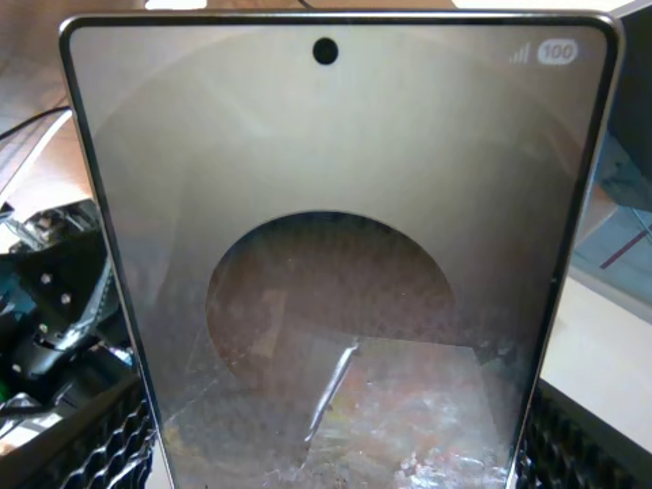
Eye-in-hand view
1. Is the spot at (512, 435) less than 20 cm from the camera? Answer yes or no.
Yes
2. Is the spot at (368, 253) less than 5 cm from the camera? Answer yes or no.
No
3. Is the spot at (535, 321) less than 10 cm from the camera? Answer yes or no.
Yes
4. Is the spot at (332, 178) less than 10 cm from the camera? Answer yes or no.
Yes
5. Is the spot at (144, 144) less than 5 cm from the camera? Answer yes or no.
No
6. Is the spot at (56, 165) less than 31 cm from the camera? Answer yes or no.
No
